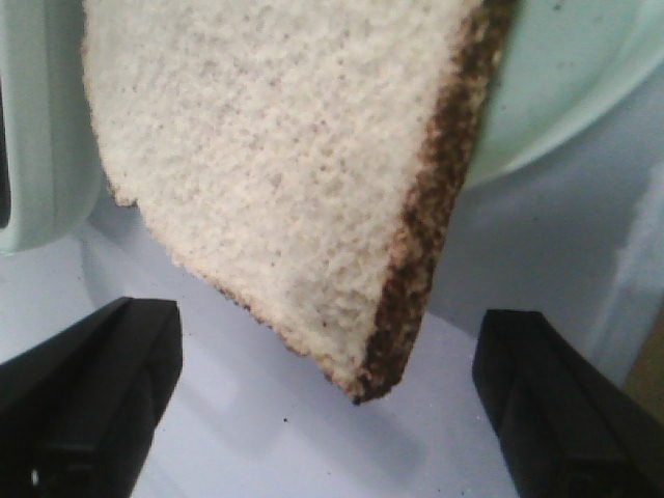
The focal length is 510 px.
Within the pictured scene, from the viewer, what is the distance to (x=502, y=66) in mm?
121

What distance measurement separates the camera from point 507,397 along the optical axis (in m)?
0.10

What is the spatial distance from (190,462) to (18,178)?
0.563 feet

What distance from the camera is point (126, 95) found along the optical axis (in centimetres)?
17.2

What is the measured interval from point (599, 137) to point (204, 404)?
21.4cm

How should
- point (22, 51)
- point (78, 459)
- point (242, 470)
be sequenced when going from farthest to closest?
point (242, 470)
point (22, 51)
point (78, 459)

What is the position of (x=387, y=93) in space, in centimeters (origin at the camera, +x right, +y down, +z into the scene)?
(1.2, -2.9, 11.0)

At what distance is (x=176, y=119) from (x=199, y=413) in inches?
6.40

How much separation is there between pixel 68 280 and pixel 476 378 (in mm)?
299

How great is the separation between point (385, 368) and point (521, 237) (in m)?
0.05

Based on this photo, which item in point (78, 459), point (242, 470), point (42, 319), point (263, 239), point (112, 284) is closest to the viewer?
point (78, 459)

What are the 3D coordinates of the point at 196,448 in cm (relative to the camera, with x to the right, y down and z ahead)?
(-7.1, 11.6, 26.7)

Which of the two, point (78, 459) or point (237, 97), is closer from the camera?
point (78, 459)

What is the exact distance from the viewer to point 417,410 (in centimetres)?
16.6

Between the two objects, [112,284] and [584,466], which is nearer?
[584,466]

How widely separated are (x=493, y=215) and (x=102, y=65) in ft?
0.45

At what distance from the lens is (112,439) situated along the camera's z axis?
73 mm

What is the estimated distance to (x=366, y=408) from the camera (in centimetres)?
18.1

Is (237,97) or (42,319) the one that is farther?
(42,319)

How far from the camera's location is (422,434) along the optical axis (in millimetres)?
167

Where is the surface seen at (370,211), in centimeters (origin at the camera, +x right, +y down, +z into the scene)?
(0.9, -0.3, 11.5)

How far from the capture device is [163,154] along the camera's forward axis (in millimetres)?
165

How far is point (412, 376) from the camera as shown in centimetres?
16.5
